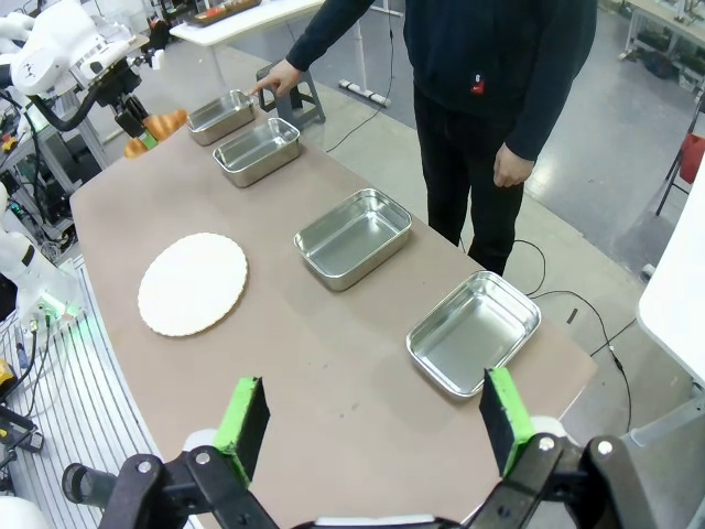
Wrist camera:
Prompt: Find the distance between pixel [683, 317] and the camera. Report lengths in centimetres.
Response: 53.4 cm

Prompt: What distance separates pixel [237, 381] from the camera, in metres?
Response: 0.578 m

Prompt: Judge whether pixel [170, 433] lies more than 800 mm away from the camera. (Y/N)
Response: N

